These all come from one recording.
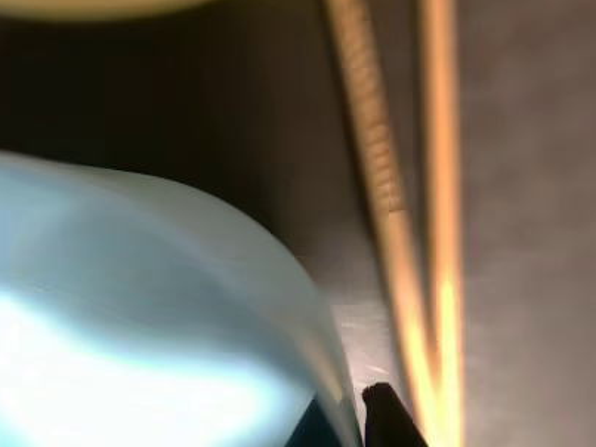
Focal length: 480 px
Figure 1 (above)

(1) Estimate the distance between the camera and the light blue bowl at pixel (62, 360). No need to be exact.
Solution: 12 cm or so.
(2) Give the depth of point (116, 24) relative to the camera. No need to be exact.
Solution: 13 cm from the camera.
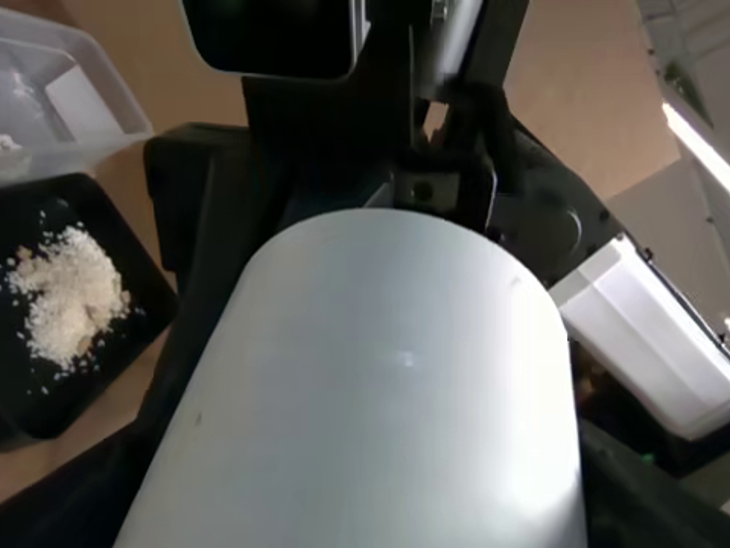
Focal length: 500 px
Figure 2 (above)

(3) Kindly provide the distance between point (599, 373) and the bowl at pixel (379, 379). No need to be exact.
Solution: Around 25 cm, point to point.
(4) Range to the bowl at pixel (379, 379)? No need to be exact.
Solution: I'd estimate 7 cm.
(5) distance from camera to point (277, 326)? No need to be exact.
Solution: It's roughly 8 cm from the lens.
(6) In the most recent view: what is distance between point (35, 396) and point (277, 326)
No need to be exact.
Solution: I'd say 41 cm.
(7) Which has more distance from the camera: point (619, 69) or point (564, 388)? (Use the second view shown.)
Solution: It's point (619, 69).
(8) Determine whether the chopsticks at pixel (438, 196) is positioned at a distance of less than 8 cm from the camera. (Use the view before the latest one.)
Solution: No.
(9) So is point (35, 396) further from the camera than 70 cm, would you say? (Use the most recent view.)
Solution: No.
